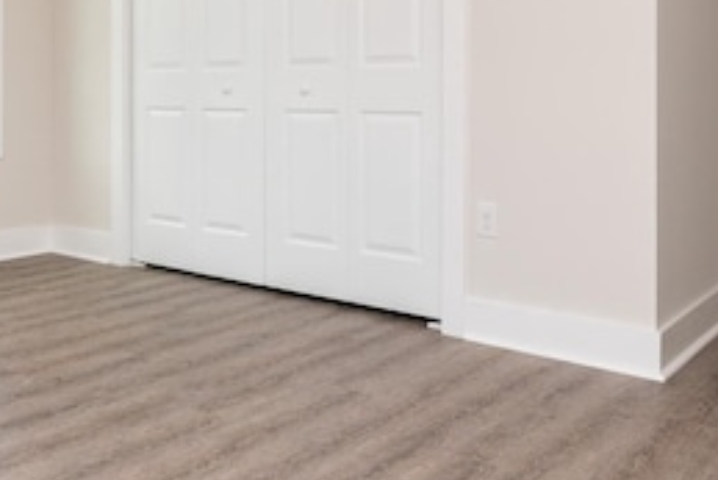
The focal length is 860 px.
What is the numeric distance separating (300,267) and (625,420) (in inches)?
67.8

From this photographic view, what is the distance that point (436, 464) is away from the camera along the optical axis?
232cm

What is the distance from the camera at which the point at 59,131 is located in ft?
16.0

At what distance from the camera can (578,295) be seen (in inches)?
128

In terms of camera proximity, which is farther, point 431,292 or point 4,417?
point 431,292

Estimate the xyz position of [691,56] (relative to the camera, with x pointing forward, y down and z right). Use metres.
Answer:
(3.40, -0.71, 1.24)

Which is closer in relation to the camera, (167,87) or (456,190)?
(456,190)

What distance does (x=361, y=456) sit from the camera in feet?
7.70

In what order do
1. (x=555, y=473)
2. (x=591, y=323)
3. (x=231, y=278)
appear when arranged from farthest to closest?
(x=231, y=278), (x=591, y=323), (x=555, y=473)

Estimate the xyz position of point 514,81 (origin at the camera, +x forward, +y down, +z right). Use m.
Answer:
(3.28, -0.60, 0.57)

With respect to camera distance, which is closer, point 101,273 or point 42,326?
point 42,326

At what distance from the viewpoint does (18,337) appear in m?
3.25

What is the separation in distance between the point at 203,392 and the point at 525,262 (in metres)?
1.32

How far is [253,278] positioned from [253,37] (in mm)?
1171

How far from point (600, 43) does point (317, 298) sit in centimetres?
167

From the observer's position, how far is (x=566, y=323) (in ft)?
10.8

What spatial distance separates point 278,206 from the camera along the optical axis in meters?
4.07

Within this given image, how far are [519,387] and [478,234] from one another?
27.4 inches

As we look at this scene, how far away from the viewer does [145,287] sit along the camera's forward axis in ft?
13.7

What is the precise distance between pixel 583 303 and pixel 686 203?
1.88 feet

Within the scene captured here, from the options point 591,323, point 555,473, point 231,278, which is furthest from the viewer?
point 231,278

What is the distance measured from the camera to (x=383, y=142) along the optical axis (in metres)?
3.69

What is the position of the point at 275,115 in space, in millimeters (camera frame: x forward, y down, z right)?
(4009, -594, -401)
